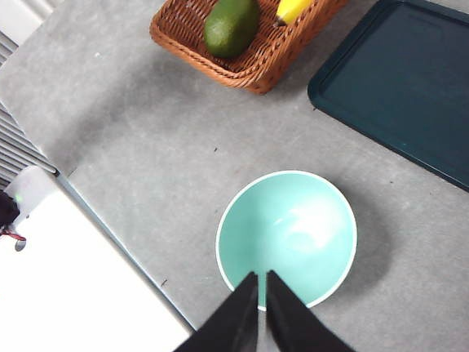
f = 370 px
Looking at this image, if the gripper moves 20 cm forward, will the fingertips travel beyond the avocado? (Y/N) N
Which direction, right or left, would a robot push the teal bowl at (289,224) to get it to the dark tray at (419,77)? right
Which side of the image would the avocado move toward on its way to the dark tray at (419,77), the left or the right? right
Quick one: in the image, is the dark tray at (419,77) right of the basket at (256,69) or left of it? right
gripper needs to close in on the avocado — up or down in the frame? up
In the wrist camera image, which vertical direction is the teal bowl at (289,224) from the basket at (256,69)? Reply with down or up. down
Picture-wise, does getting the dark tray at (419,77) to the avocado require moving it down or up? up
